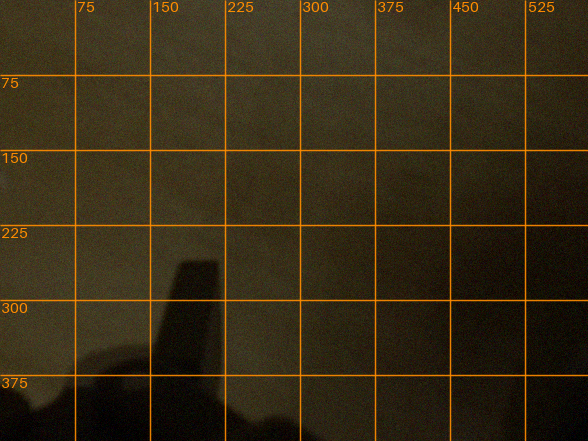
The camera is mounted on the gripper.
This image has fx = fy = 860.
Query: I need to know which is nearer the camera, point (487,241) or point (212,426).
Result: Point (212,426).
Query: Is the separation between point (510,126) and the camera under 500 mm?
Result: Yep.
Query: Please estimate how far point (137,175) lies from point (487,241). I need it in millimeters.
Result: 121 mm.
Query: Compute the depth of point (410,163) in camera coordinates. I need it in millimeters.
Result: 290 mm.
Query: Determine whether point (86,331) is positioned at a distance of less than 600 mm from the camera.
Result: Yep.
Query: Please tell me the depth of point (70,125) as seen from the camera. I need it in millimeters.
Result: 298 mm.
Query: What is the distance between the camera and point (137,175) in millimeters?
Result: 298 mm.
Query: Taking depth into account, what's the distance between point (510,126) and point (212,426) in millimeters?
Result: 208 mm.
